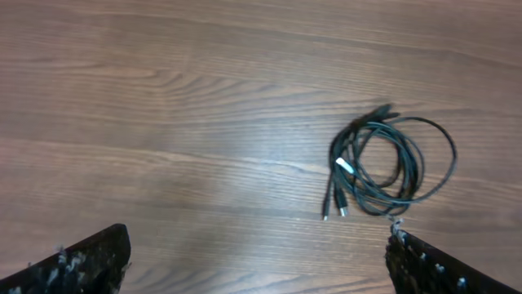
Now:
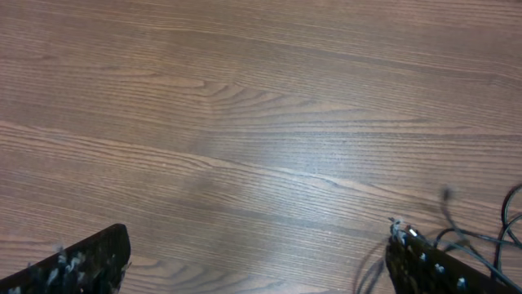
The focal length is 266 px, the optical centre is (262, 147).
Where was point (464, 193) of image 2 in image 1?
[424, 168]
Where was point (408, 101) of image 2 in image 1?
[368, 81]
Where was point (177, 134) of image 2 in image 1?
[129, 129]
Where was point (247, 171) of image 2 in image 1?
[209, 164]
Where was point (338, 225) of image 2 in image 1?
[306, 211]
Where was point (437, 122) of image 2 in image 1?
[397, 100]
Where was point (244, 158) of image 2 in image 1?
[204, 150]
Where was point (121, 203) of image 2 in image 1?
[72, 210]
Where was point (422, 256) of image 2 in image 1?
on the gripper
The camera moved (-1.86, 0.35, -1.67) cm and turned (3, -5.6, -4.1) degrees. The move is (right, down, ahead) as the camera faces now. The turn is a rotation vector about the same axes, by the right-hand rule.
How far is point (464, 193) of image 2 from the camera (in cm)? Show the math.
Same point in image 1: (424, 168)
Lens distortion: small
Without the rotation = (424, 168) rotated by (-3, 5.6, 4.1) degrees = (461, 197)
Parallax in y = 197 - 193 = 4 px, too small to triangulate
Depth ≈ 41.6 cm
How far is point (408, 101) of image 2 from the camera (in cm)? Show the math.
Same point in image 1: (368, 81)
Lens distortion: small
Without the rotation = (368, 81) rotated by (-3, 5.6, 4.1) degrees = (402, 102)
Parallax in x = 402 - 408 = -6 px, too small to triangulate
Depth ≈ 44.1 cm
